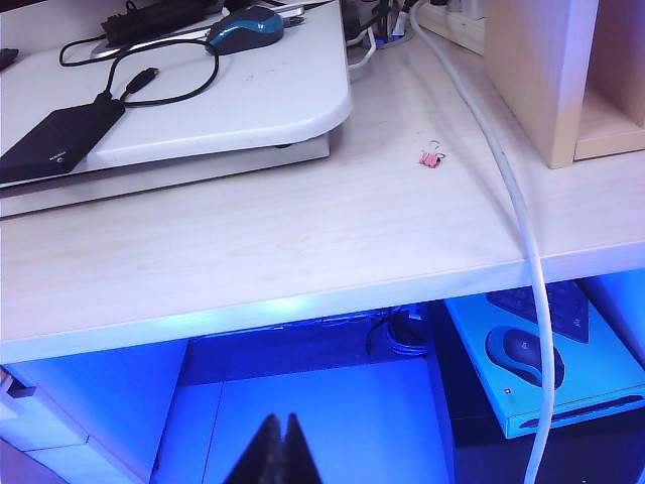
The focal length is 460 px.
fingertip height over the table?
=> Approximately 13.0 centimeters.
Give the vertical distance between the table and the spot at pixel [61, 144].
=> Approximately 6.7 centimeters.
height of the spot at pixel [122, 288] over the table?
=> Approximately 0.0 centimeters.
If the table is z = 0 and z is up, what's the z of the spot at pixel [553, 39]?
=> Approximately 8.9 centimeters.
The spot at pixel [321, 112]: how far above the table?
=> Approximately 5.6 centimeters.
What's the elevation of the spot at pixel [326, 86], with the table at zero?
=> Approximately 5.5 centimeters.
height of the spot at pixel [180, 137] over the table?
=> Approximately 5.5 centimeters.
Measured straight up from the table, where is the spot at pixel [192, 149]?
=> Approximately 4.7 centimeters.
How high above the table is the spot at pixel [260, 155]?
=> Approximately 2.4 centimeters.
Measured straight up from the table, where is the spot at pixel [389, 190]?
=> Approximately 0.0 centimeters.
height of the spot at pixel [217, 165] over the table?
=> Approximately 2.1 centimeters.
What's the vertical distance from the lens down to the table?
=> Approximately 21.8 centimeters.
